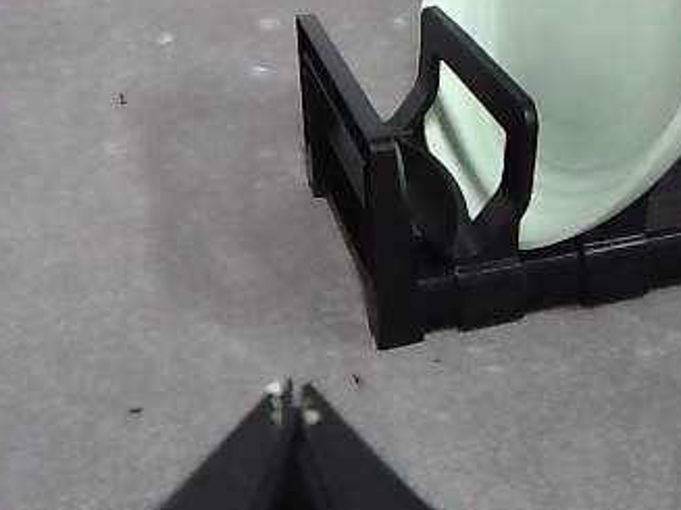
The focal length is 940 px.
Question: I want to know how far the spot at (467, 373) is from the camera. Report lengths in cm. Format: JSON
Answer: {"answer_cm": 31}

Question: Depth estimate for the spot at (42, 46), please. Report lengths in cm. Format: JSON
Answer: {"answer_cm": 57}

Question: From the spot at (500, 59), how far is the spot at (188, 78) in cm? Format: JSON
Answer: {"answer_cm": 20}

Question: What's the length of the vector from the spot at (42, 46) to the spot at (5, 292) in cm? Format: JSON
Answer: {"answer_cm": 26}

Question: Q: distance between the spot at (467, 440) and the spot at (467, 373) in cm? Format: JSON
Answer: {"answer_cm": 3}

Question: the depth at the spot at (5, 292) in cm? Format: JSON
Answer: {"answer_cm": 36}

